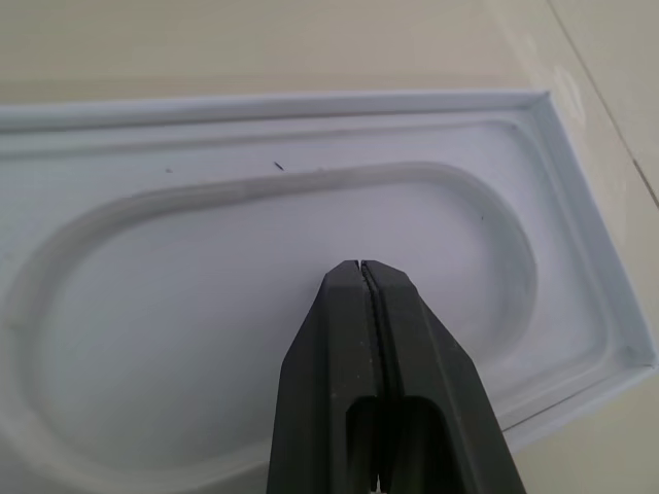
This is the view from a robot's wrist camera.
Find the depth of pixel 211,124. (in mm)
100 mm
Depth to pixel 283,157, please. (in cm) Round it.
10 cm
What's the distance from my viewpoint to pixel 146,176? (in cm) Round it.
9 cm
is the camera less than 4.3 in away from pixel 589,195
no
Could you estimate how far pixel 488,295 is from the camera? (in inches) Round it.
5 in
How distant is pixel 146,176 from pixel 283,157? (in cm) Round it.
3 cm
